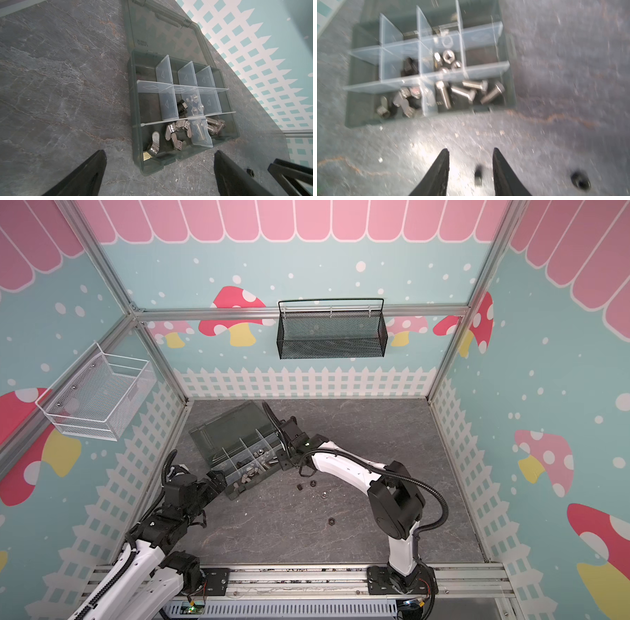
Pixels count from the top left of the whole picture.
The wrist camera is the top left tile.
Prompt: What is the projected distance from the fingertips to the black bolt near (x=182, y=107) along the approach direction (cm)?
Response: 15.4cm

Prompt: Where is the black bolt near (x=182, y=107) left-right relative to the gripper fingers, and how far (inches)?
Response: right 2.3in

